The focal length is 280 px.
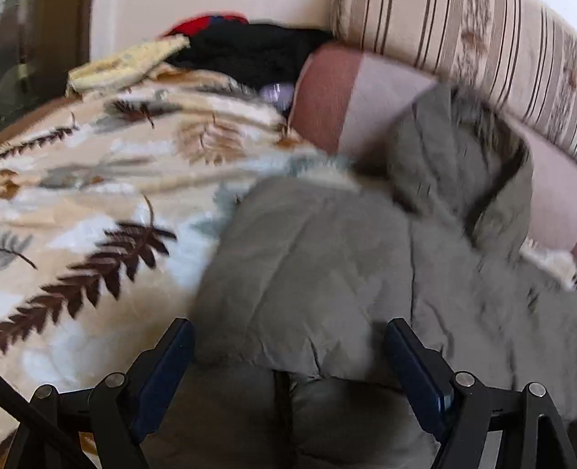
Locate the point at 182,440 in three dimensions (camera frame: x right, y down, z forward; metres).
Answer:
(-0.053, 0.102, 0.104)

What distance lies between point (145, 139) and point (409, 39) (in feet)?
1.577

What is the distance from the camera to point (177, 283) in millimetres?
202

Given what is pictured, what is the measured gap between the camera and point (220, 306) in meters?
0.138

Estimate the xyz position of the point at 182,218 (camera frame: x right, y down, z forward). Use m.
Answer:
(-0.101, -0.016, 0.254)

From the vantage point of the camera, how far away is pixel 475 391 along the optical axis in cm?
5.9

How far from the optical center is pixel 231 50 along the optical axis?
20.36 inches

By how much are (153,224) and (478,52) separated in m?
0.606

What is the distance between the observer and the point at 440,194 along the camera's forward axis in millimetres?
295

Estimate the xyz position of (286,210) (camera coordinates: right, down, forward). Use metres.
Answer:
(-0.001, -0.017, 0.198)

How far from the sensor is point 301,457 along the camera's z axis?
0.094 meters

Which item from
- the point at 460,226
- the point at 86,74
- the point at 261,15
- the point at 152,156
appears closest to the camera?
the point at 460,226

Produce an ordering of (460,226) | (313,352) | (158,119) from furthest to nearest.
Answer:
1. (158,119)
2. (460,226)
3. (313,352)

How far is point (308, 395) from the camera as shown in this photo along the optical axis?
4.44 inches

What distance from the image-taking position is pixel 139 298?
183mm

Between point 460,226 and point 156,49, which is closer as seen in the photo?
point 460,226

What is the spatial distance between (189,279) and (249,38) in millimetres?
574

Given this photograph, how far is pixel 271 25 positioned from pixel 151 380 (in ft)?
2.436

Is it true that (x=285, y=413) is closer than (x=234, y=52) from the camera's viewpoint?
Yes

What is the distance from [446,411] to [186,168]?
337 millimetres

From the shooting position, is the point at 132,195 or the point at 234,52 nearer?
the point at 132,195

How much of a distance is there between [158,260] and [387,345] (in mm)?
182

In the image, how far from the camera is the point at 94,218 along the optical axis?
0.696 feet
